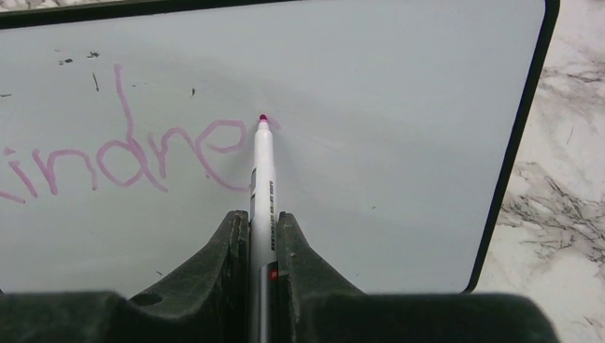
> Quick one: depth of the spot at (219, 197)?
about 8.3 in
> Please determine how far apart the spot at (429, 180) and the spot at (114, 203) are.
about 6.5 in
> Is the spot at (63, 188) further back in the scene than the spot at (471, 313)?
yes
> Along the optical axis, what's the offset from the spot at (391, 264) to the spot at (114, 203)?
about -1.9 in
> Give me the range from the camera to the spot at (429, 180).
about 8.6 in
